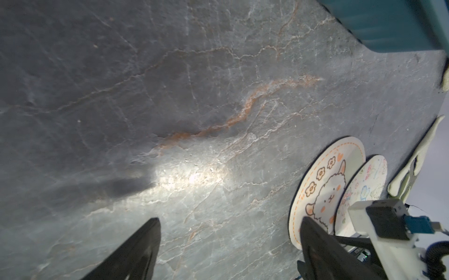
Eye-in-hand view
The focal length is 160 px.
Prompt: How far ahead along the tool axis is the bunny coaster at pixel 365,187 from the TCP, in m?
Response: 0.159 meters.

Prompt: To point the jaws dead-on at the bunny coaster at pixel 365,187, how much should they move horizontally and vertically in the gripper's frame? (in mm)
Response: Go 261 millimeters right and 120 millimeters down.

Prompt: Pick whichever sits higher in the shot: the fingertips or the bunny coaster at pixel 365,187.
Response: In the shot, the bunny coaster at pixel 365,187 appears higher than the fingertips.

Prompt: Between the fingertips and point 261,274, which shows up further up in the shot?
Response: In the shot, the fingertips appear further up.

